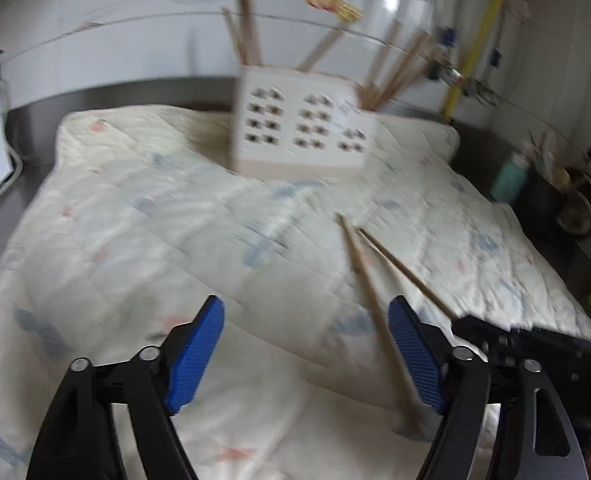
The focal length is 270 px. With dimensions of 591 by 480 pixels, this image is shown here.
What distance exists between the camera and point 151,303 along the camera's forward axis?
0.176 meters

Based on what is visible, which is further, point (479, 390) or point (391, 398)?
point (391, 398)

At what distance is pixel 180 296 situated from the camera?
18.7 centimetres

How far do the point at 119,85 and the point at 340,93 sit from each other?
338 mm

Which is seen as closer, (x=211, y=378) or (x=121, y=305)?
(x=211, y=378)

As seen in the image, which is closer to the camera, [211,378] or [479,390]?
[479,390]

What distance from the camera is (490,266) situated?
271mm

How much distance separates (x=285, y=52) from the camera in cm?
35.0

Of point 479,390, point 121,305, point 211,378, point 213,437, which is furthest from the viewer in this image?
point 121,305

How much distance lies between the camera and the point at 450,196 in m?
0.402

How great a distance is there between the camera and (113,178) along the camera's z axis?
28.7 centimetres

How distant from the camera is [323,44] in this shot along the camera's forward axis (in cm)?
35.1

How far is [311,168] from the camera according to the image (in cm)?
34.8

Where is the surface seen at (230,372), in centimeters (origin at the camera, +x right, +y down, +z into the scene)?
(-4.2, 8.4, 15.1)

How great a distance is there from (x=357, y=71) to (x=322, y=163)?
0.213 meters

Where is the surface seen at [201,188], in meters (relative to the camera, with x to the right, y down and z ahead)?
(-0.112, -0.061, 0.300)

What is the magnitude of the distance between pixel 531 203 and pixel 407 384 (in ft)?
1.696

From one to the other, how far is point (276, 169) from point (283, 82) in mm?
114

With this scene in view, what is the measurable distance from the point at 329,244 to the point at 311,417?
0.537ft

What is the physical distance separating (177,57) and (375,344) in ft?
1.481

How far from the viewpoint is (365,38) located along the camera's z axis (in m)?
0.351

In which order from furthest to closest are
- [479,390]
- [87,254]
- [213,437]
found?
[87,254] → [213,437] → [479,390]

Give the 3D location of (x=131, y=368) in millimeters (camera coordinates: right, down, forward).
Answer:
(-51, 40, 65)
